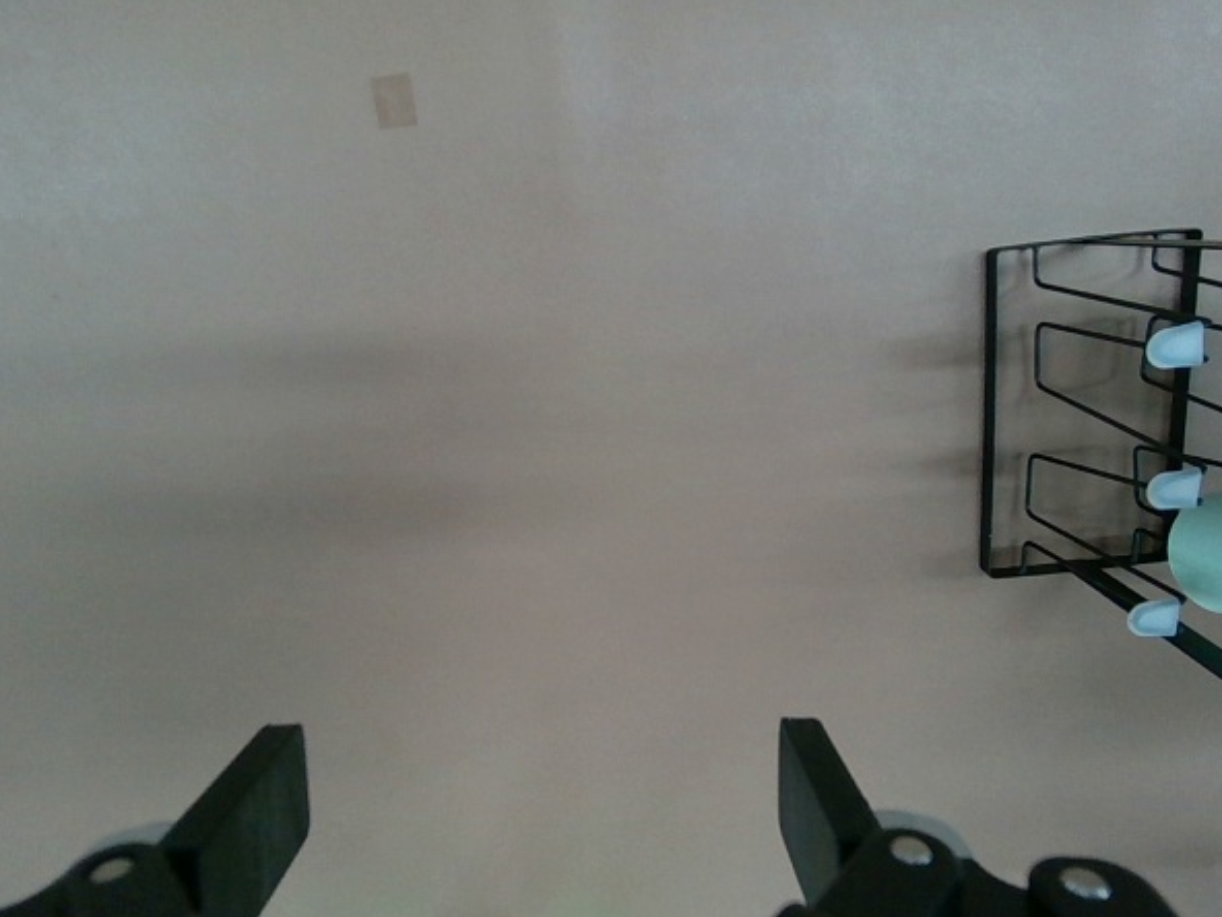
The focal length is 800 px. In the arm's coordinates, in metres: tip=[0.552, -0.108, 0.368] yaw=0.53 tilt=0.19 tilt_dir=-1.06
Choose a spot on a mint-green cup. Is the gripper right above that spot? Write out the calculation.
Mint-green cup: pixel (1212, 531)
Where the gripper would land: (581, 374)
Error right in the image ~ 0.320 m
Error up in the image ~ -0.058 m
Image right, in the arm's axes = (cos(yaw), sin(yaw)) = (cos(0.53), sin(0.53)) = (0.863, 0.506)
Image up, in the arm's axes = (-sin(yaw), cos(yaw)) = (-0.506, 0.863)
Move = error right * image right + error up * image up = 0.320 * (0.863, 0.506) + (-0.058) * (-0.506, 0.863) = (0.306, 0.112) m
New position = tip + move = (0.552, -0.108) + (0.306, 0.112) = (0.858, 0.004) m
Length of the move = sqrt(0.306**2 + 0.112**2) = 0.326 m
Lined up (within 0.02 m)? 0.326 >= 0.02, so no
